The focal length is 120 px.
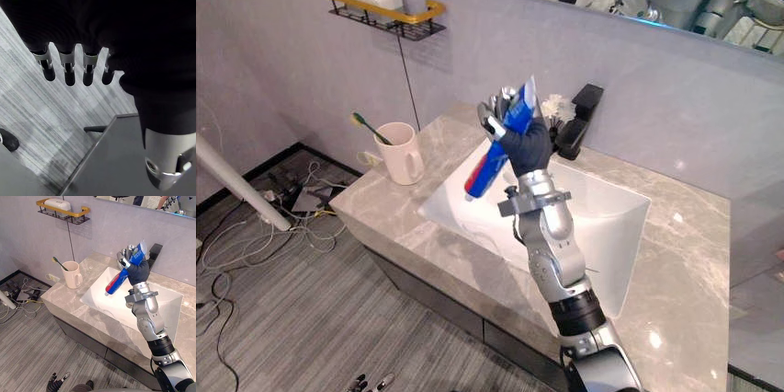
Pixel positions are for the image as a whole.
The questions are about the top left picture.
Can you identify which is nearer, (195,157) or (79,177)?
(195,157)

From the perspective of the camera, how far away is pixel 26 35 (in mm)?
74

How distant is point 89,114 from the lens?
2.342 ft

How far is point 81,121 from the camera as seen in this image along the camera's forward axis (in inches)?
26.91

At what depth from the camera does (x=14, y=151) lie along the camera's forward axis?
19.75 inches

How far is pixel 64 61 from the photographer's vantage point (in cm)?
16.0

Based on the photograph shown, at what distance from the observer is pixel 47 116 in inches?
23.09

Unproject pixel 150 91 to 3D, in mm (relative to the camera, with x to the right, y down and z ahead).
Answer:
(23, -3, 56)

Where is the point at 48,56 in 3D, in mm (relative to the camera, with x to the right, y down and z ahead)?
(-54, -46, 134)

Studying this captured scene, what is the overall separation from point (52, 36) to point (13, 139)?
1.804 ft

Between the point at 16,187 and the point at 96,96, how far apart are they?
598 millimetres

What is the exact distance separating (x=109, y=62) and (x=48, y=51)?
9.0 cm

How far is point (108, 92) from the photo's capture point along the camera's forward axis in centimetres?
79.9

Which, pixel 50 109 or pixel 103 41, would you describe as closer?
pixel 103 41

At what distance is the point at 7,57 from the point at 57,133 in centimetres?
40.6

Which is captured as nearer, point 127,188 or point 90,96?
point 127,188

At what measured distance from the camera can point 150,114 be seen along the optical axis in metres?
0.063

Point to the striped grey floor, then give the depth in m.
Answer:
(8, 90), 0.510 m
